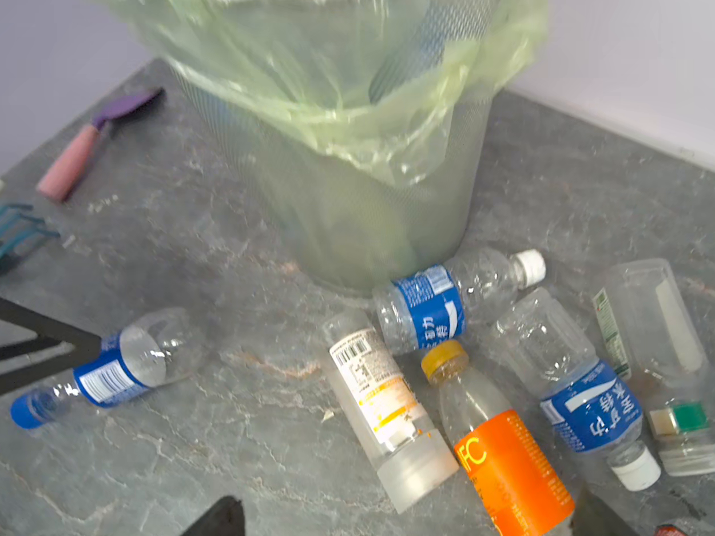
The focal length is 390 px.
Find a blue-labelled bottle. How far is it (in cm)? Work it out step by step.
Pixel: (590, 405)
Opposite edges: (550, 420), (613, 370)
Apparent size = √((613 - 550)² + (420 - 370)²) = 80 px
Physical size ≈ 6.0 cm
Distance = focal length × physical size / apparent size = 390 × 6.0 / 80 = 29.2 cm
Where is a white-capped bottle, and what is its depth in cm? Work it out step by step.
Pixel: (426, 307)
Opposite edges: (380, 327), (543, 258)
Apparent size = √((543 - 380)² + (327 - 258)²) = 177 px
Physical size ≈ 16.3 cm
Distance = focal length × physical size / apparent size = 390 × 16.3 / 177 = 35.9 cm
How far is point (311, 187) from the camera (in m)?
0.252
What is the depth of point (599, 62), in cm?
46.7
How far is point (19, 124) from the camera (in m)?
0.516
